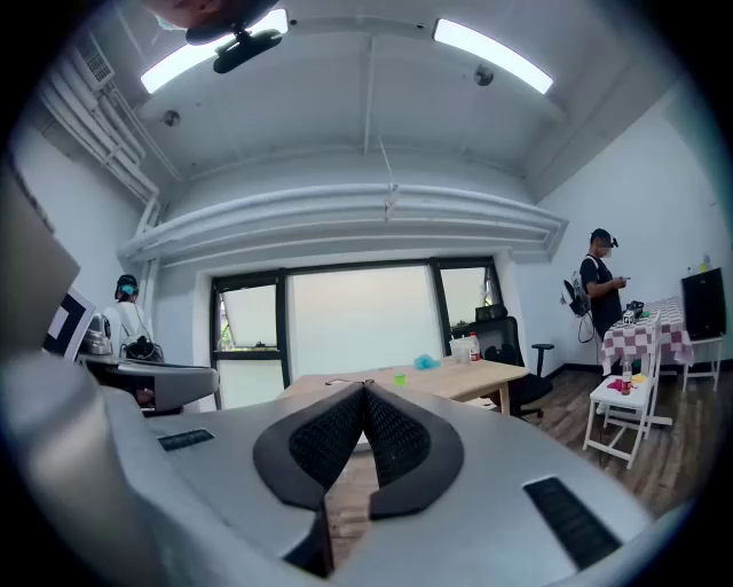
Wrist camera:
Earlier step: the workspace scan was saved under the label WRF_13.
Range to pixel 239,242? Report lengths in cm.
Approx. 143 centimeters
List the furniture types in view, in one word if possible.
Tables, chairs
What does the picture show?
A fisheye view past a dark-tipped gripper shows a white room with tables, chairs, windows and people wearing headgear and backpacks.
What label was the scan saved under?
The scan was saved under the label WRF_13.
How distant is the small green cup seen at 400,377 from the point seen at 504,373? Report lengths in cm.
Approx. 58 centimeters
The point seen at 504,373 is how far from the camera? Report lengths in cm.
Approx. 74 centimeters
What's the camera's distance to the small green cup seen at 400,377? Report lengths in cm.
Approx. 86 centimeters
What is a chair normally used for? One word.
Sitting
